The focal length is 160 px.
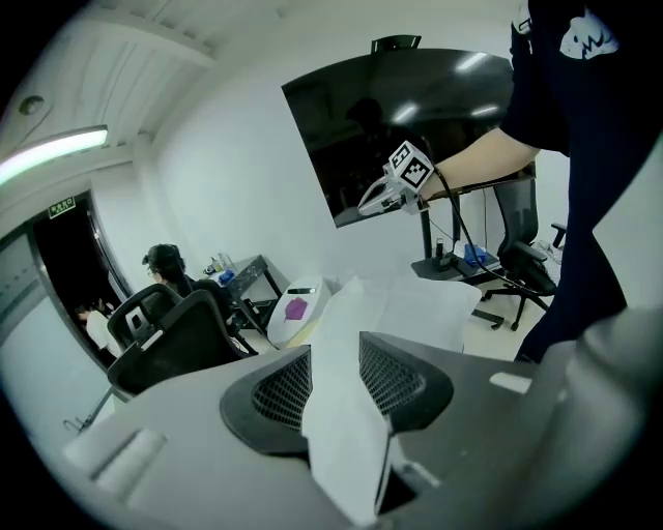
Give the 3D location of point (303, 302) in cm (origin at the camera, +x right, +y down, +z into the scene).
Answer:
(-23.4, 32.5, 114.1)

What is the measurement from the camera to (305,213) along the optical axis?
1.18m

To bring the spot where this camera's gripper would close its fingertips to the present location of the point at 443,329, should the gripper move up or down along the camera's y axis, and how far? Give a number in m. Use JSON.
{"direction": "down", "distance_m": 0.088}

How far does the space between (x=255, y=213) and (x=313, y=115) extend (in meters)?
0.96

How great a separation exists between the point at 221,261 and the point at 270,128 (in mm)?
1385

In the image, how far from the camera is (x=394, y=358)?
69 mm

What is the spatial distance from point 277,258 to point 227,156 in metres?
1.01

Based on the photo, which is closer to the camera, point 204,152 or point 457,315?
point 457,315

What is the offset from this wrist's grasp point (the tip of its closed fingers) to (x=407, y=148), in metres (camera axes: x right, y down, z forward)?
(0.142, -0.281, 0.151)

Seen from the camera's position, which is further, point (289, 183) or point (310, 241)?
point (310, 241)

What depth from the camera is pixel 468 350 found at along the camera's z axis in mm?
781

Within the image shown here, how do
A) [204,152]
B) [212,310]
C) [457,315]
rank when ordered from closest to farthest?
[457,315], [212,310], [204,152]

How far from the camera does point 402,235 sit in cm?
113.6

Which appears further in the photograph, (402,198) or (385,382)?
(402,198)

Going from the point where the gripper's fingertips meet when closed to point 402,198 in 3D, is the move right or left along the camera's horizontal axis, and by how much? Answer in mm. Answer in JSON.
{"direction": "right", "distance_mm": 148}

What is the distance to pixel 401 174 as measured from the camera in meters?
0.27

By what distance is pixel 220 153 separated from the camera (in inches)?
39.71

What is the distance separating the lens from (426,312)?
30.4 cm

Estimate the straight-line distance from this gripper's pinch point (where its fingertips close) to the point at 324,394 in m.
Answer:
0.18

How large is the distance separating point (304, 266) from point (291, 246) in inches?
8.48

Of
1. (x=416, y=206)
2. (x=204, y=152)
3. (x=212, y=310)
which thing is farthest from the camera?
(x=204, y=152)

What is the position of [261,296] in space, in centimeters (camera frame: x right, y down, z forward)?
(-82.8, 42.1, 166.9)

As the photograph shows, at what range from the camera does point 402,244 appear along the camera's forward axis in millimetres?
1171

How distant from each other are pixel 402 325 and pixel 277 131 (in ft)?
4.39

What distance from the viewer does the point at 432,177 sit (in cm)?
30.1

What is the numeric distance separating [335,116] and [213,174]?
4.142ft

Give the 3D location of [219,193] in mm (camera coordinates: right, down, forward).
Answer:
(-1056, -616, 1183)
